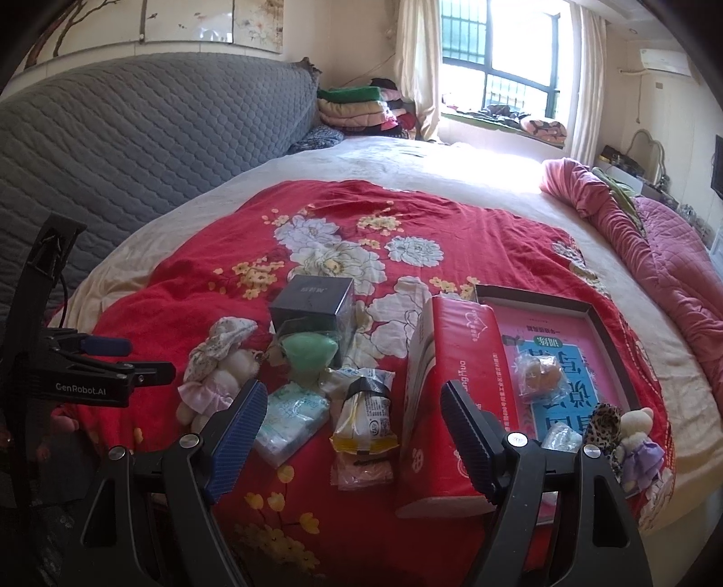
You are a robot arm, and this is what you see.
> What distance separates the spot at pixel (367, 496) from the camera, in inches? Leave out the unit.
7.5
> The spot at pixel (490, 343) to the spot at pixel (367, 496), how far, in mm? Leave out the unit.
162
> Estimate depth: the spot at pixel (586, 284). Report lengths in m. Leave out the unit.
0.387
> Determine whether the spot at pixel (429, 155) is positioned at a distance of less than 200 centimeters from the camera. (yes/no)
Yes
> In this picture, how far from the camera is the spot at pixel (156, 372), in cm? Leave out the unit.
16.2
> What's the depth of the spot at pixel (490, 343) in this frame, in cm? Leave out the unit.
21.2
